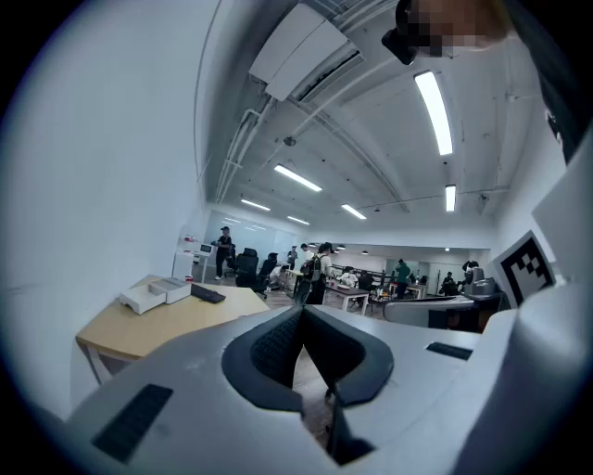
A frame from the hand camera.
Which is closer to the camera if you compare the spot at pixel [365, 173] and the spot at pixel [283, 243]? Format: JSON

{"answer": "spot at pixel [365, 173]"}

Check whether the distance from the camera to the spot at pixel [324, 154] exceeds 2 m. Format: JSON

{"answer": true}

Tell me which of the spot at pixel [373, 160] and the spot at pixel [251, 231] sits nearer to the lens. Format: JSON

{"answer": "spot at pixel [373, 160]"}

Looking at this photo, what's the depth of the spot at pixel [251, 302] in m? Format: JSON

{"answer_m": 1.03}

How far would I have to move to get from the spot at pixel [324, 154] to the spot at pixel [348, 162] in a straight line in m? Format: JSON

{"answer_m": 0.62}

